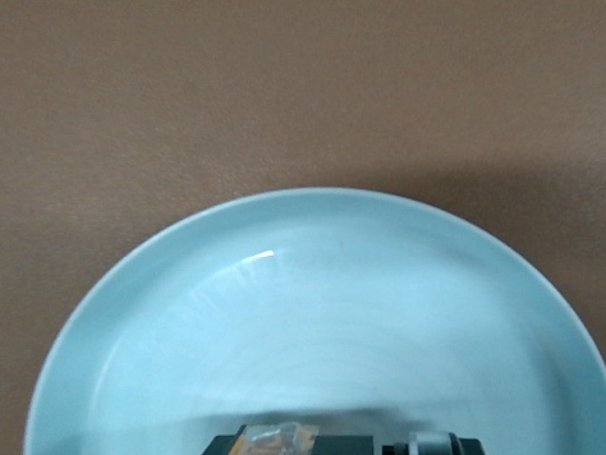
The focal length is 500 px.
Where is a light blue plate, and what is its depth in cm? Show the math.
Location: (349, 311)
Edge pixels: (49, 356), (602, 359)
Size in pixels = √((602 - 49)² + (359 - 356)²) = 553 px
Real size ≈ 16.4 cm
Depth = focal length × real size / size in pixels = 500 × 16.4 / 553 = 14.8 cm
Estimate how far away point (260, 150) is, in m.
0.15
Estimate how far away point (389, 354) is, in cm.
15.4
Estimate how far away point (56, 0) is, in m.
0.15
